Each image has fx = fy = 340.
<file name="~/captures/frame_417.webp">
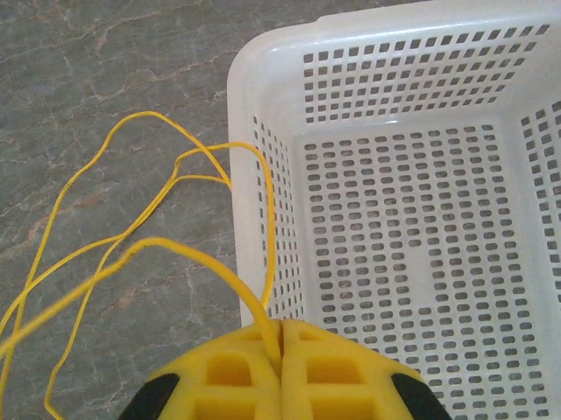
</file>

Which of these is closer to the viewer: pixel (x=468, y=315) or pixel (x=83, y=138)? pixel (x=468, y=315)
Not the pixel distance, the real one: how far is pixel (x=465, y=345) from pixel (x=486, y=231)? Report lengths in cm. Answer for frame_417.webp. about 9.7cm
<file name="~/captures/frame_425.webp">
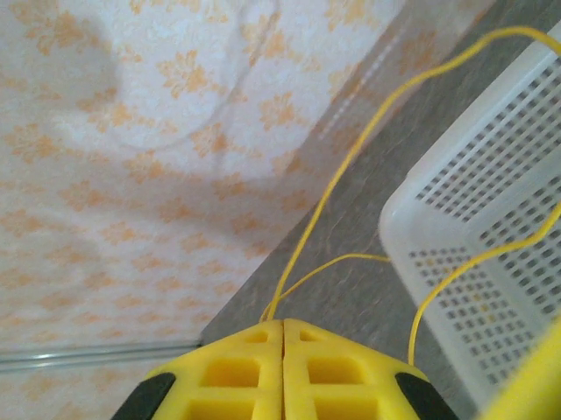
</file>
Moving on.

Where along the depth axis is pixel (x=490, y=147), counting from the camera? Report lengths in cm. about 30.1cm
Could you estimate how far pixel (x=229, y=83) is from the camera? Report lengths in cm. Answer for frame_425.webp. about 39.1cm
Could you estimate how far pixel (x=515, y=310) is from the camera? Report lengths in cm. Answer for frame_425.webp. about 31.5cm
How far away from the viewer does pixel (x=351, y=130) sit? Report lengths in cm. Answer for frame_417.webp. about 30.8cm
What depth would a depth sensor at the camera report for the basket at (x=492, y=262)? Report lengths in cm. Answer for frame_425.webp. about 34.4cm
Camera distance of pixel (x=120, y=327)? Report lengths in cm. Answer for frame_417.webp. about 30.6cm
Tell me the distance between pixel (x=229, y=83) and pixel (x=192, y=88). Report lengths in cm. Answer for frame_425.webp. about 4.2cm
